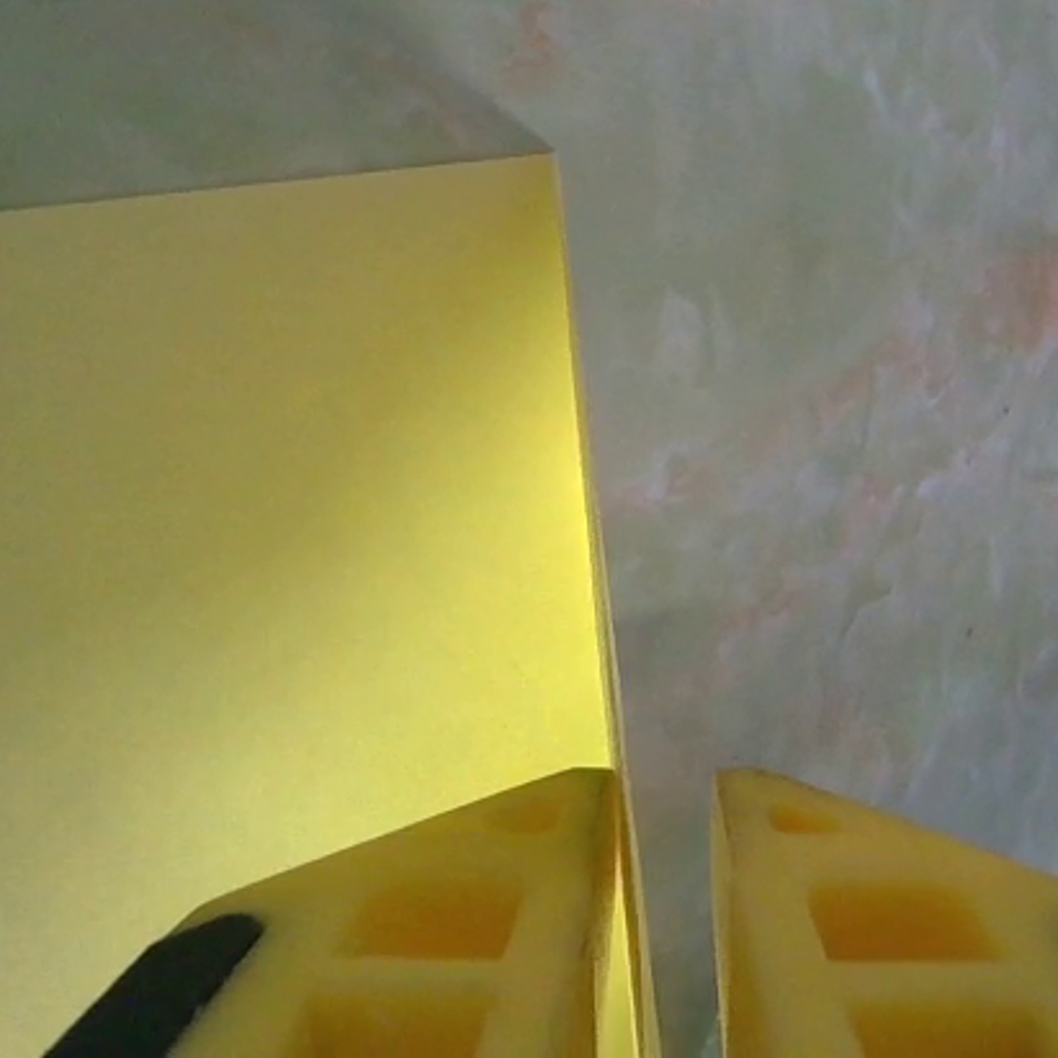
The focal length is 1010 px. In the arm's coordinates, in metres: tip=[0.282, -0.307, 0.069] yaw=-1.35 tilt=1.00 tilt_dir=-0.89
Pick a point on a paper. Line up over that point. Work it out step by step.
Paper: at (214, 595)
Where the gripper would land: (325, 643)
Error right in the picture: about -0.014 m
Error up in the picture: about 0.009 m
Picture right, in the arm's axes = (cos(yaw), sin(yaw)) = (cos(-1.35), sin(-1.35)) = (0.219, -0.976)
Picture up, in the arm's axes = (-sin(yaw), cos(yaw)) = (0.976, 0.219)
Move = error right * picture right + error up * picture up = -0.014 * (0.219, -0.976) + 0.009 * (0.976, 0.219) = (0.006, 0.016) m
Target = tip + move = (0.282, -0.307) + (0.006, 0.016) = (0.288, -0.291) m
Distance to move = sqrt(0.006^2 + 0.016^2) = 0.017 m
Lined up already (within 0.02 m)? 0.017 < 0.02, so yes
